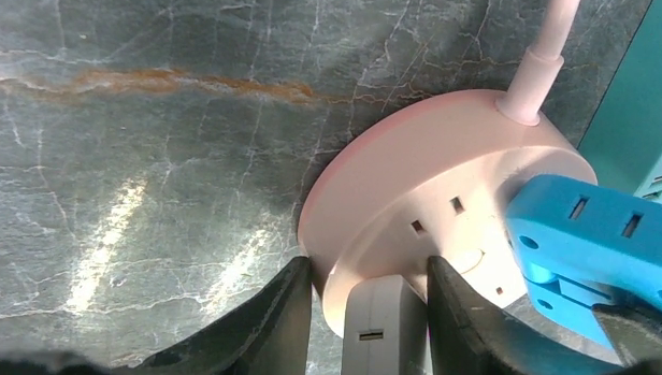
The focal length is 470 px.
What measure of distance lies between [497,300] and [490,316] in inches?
3.70

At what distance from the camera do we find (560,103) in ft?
0.520

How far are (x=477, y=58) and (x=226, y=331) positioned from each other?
0.100 m

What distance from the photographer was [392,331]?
4.67 inches

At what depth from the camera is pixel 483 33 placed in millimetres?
127

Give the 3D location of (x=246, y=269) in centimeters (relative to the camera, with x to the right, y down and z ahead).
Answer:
(-2.9, 2.9, 16.4)

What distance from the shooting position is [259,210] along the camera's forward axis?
0.146 m

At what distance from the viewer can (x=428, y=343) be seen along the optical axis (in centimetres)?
13.3

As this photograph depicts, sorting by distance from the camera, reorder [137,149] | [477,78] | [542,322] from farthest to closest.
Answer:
[542,322]
[477,78]
[137,149]

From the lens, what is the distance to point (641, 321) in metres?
0.105

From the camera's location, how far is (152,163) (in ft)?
0.400

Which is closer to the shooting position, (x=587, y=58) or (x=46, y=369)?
(x=46, y=369)

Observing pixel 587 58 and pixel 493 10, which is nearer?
pixel 493 10

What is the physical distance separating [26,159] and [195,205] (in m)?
0.041

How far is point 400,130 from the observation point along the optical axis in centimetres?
12.6

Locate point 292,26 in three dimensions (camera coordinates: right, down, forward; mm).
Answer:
(-8, -37, 109)

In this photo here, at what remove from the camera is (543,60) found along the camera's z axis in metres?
0.117

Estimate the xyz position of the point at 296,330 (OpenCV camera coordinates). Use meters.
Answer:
(-0.008, 0.034, 0.110)

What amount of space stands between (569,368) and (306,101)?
88mm

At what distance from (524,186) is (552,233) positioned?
19mm

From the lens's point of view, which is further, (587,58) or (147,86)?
(587,58)

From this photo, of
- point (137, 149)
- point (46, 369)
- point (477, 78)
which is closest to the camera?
point (46, 369)
